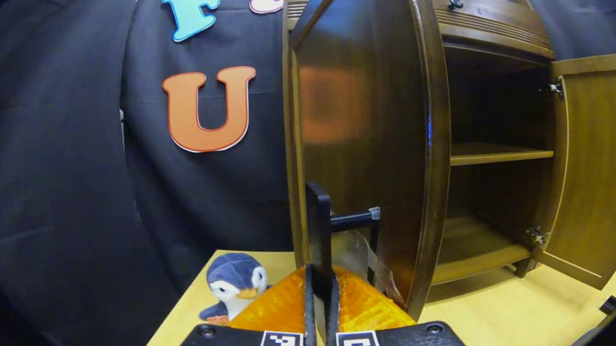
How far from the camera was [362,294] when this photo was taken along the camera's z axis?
4.11 inches

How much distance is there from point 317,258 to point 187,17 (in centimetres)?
95.3

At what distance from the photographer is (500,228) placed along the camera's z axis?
1.717 ft

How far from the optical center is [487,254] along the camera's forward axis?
0.45 meters

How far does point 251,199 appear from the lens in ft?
2.56

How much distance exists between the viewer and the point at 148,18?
582 millimetres

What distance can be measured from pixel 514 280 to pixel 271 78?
969 mm

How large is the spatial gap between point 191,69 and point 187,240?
0.67 metres

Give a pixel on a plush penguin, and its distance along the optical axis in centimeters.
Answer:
[234,282], 32.9 centimeters

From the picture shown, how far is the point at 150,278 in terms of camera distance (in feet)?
2.12

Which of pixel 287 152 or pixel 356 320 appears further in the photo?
pixel 287 152

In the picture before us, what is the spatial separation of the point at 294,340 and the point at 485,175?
2.513 ft

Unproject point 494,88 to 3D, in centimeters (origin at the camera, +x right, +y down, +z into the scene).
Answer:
(52.6, -26.6, 51.3)

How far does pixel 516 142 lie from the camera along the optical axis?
0.45m

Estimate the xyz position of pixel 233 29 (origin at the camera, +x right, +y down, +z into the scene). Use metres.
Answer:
(-0.265, -0.547, 0.678)

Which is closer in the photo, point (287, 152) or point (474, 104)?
point (287, 152)

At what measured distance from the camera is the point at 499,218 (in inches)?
20.92

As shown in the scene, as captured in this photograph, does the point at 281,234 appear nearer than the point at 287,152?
No
